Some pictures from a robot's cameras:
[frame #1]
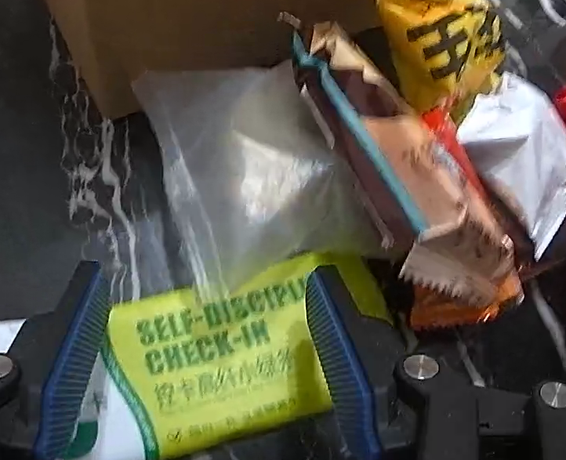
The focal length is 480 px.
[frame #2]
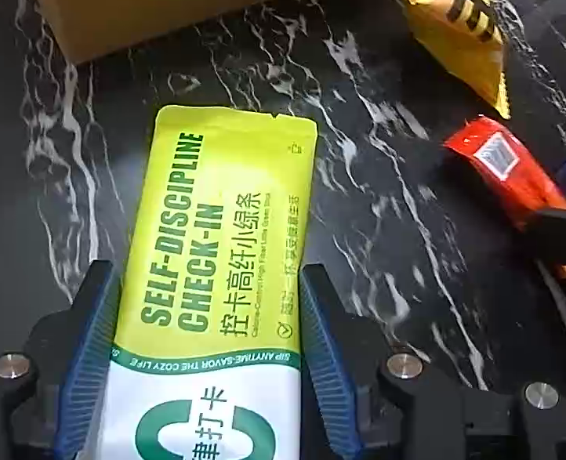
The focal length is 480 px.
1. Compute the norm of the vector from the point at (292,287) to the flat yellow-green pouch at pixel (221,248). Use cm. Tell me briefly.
It comes to 2.1 centimetres.
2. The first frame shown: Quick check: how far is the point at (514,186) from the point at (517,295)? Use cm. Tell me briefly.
Straight line: 4.4 centimetres.
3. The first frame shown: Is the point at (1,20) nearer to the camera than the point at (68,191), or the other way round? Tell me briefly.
Going with the point at (68,191).
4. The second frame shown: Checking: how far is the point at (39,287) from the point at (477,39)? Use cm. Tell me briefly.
Around 16.9 centimetres.
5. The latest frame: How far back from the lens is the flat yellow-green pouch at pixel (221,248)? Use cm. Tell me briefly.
12.6 centimetres or so.
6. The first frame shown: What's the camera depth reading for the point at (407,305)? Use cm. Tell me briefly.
I'd say 16.2 centimetres.
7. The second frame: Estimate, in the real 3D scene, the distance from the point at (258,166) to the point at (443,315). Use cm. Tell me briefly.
They're about 7.3 centimetres apart.
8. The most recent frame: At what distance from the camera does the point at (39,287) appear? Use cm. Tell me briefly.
The camera is 12.4 centimetres from the point at (39,287).
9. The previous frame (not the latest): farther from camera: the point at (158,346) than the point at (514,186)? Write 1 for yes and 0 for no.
0
